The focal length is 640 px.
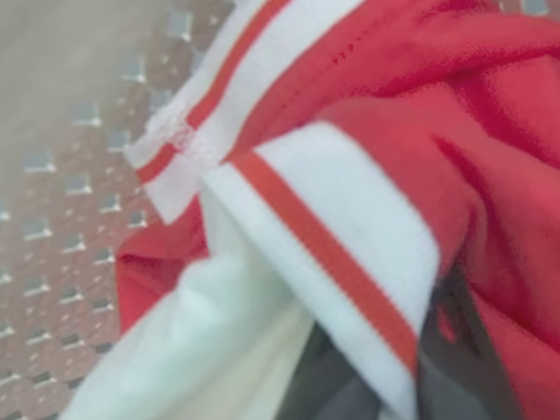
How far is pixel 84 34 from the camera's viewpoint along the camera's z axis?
130mm

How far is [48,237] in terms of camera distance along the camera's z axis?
166 millimetres

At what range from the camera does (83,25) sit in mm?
128

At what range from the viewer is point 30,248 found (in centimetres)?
16.4

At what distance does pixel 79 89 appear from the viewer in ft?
0.46
